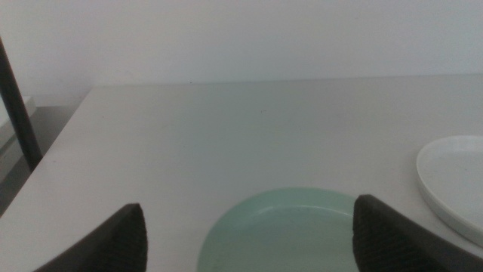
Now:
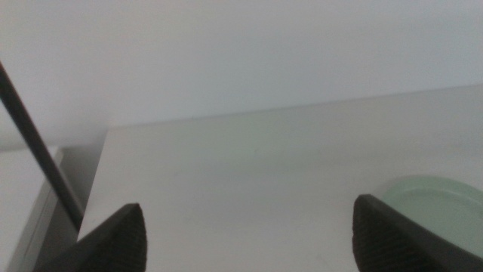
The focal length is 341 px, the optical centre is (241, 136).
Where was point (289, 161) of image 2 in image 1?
[298, 122]
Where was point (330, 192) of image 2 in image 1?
[348, 150]
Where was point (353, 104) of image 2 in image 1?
[371, 82]
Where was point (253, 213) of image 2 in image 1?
[254, 165]
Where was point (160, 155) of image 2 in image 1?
[147, 111]
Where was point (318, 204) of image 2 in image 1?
[334, 160]
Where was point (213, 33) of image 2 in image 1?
out of view
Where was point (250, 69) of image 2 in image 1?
[259, 28]
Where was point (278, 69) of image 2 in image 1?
[290, 31]
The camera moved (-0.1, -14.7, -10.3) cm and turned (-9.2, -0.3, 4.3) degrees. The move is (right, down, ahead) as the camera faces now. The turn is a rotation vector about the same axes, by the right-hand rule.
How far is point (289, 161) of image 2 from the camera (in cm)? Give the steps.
Same point in image 1: (298, 122)
Lens distortion: small
With the camera's turn undone = (298, 122) rotated by (9.2, 0.3, -4.3) degrees = (298, 62)
Shift in y = 62 - 161 = -99 px
Pixels from centre = 62 - 136 = -74 px
Depth = (focal length · move down - pixels from centre · move ahead) / shift = (341 · (-14.7) - (-74) · (-10.3)) / (-99) = (-5012.7 - 762.2) / (-99) = -5774.9 / (-99) = 58.3 cm
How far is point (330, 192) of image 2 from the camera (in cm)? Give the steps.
Same point in image 1: (348, 150)
Lens distortion: small
With the camera's turn undone = (348, 150) rotated by (9.2, 0.3, -4.3) degrees = (350, 87)
Shift in y = 87 - 192 = -105 px
Pixels from centre = 87 - 136 = -49 px
Depth = (focal length · move down - pixels from centre · move ahead) / shift = (341 · (-14.7) - (-49) · (-10.3)) / (-105) = (-5012.7 - 504.7) / (-105) = -5517.4 / (-105) = 52.5 cm
